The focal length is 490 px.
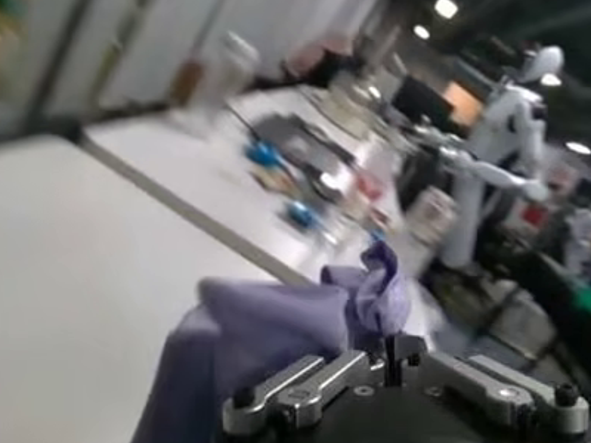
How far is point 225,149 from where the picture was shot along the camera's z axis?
1.00m

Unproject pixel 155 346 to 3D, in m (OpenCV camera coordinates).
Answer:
(-0.116, 0.105, 0.427)

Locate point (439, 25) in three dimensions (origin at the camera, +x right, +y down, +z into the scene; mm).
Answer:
(1873, -2541, 6144)

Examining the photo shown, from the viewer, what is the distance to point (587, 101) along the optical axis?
612.6 cm

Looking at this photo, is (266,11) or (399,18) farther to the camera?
(399,18)

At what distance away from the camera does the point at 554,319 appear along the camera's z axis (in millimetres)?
2568

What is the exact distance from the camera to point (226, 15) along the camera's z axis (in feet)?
10.19

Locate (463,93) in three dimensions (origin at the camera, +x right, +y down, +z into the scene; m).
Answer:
(2.202, -1.677, 6.174)

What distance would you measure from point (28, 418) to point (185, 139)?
2.167 ft

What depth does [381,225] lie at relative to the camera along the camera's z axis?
1.13m

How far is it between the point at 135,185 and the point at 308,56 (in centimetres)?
452.9

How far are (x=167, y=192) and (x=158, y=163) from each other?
0.257 feet

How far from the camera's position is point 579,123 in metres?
6.17

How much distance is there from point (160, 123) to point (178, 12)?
1.89m

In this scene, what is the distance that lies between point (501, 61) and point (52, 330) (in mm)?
6597

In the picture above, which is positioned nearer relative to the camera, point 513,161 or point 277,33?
point 513,161

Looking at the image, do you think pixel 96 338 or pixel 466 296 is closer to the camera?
pixel 96 338

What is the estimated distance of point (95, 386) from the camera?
363 mm

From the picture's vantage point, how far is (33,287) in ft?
1.35

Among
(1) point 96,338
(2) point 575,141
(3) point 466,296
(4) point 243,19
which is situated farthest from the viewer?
(2) point 575,141

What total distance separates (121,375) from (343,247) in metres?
0.55

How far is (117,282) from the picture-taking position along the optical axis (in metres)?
0.47

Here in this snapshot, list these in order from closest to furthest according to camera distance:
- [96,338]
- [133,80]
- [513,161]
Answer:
1. [96,338]
2. [513,161]
3. [133,80]
